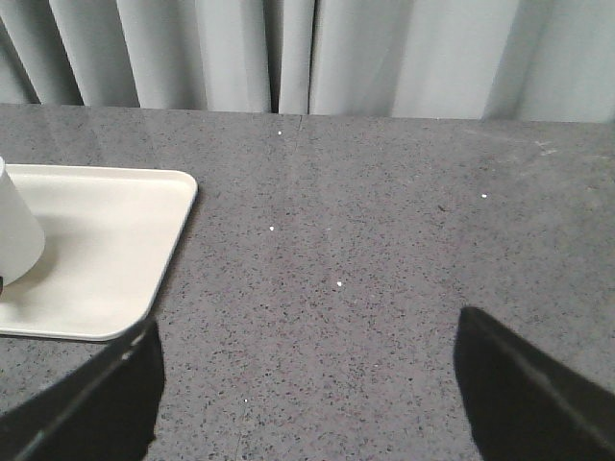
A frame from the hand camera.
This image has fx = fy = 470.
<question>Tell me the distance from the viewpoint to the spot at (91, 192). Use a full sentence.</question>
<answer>The estimated depth of the spot at (91, 192) from the camera is 522 mm.</answer>
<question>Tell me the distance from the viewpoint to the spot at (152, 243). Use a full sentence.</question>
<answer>The estimated depth of the spot at (152, 243) from the camera is 462 mm.</answer>
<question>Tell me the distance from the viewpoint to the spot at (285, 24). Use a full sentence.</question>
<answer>The estimated depth of the spot at (285, 24) from the camera is 576 mm.</answer>
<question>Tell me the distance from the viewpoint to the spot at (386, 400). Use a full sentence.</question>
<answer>The estimated depth of the spot at (386, 400) from the camera is 342 mm.</answer>
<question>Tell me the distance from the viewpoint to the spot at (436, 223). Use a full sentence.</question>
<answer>The estimated depth of the spot at (436, 223) from the camera is 483 mm.</answer>
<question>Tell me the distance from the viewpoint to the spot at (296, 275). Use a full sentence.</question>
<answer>The estimated depth of the spot at (296, 275) from the camera is 432 mm.</answer>
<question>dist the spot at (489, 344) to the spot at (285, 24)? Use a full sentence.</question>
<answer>A straight line from the spot at (489, 344) to the spot at (285, 24) would be 551 mm long.</answer>
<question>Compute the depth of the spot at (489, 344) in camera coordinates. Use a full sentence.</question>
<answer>In this image, the depth of the spot at (489, 344) is roughly 95 mm.</answer>
